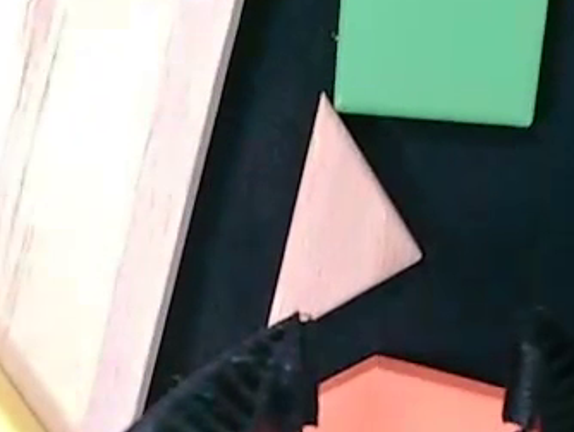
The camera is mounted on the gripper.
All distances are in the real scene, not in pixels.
How long would a straight line from the spot at (415,154) to the spot at (263,257) be? Use a full sentence.
Answer: The direct distance between the spot at (415,154) and the spot at (263,257) works out to 3.5 centimeters.
how far the spot at (201,64) from the spot at (66,181)
Use a full sentence.
Answer: From the spot at (201,64) to the spot at (66,181) it is 3.5 centimeters.
Looking at this photo, what's the depth of the spot at (516,317)? Use a full sentence.
Answer: The image puts the spot at (516,317) at a depth of 15.1 centimeters.
how far away is the spot at (201,64) from the camera in this shot
Use a full sentence.
Answer: The camera is separated from the spot at (201,64) by 13.8 centimeters.
distance camera the spot at (66,181)
Use a full sentence.
Answer: The camera depth at the spot at (66,181) is 15.0 centimeters.
From where this photo was taken, how far away is the spot at (286,14)? Use a full sentence.
Answer: The spot at (286,14) sits 14.2 centimeters from the camera.
What's the as-the-crow-flies distance from the spot at (502,162) to the spot at (286,14)? Use a full sentence.
Answer: The spot at (502,162) and the spot at (286,14) sit about 4.8 centimeters from each other.
